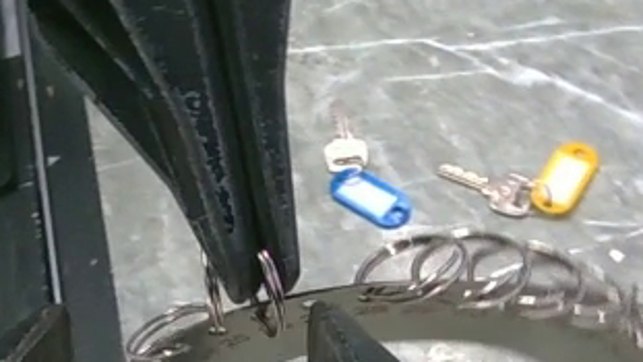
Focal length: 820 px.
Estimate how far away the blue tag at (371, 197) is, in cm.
46.2
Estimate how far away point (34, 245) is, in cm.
48.7
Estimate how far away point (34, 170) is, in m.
0.52
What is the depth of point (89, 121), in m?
0.53
